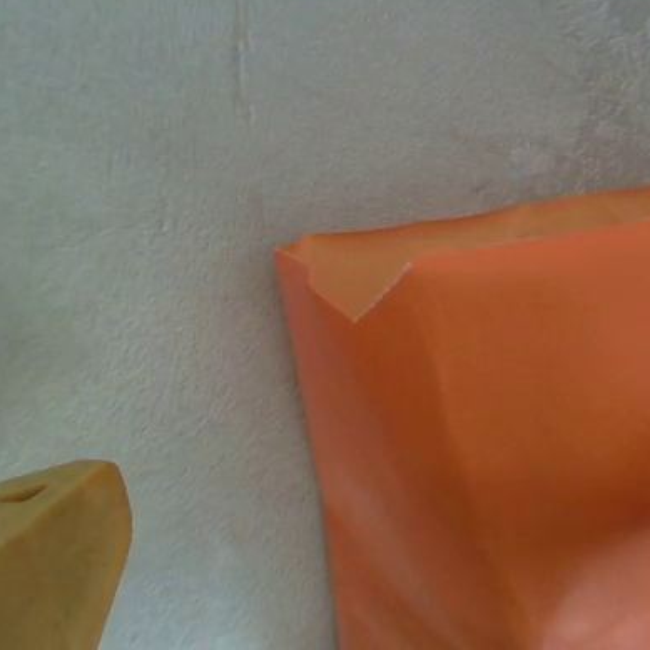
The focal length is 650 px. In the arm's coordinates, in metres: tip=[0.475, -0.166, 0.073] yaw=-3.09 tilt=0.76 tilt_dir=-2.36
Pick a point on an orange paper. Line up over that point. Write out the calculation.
Orange paper: pixel (540, 383)
Where the gripper would land: (421, 482)
Error right in the picture ≈ 0.010 m
Error up in the picture ≈ 0.016 m
Picture right, in the arm's axes = (cos(yaw), sin(yaw)) = (cos(-3.09), sin(-3.09)) = (-0.999, -0.052)
Picture up, in the arm's axes = (-sin(yaw), cos(yaw)) = (0.052, -0.999)
Move = error right × picture right + error up × picture up = 0.010 × (-0.999, -0.052) + 0.016 × (0.052, -0.999) = (-0.009, -0.017) m
Goal = tip + move = (0.475, -0.166) + (-0.009, -0.017) = (0.466, -0.183) m
Distance to move = √((-0.009)² + (-0.017)²) = 0.019 m
Lined up before the move (within 0.02 m)? 0.019 < 0.02, so yes
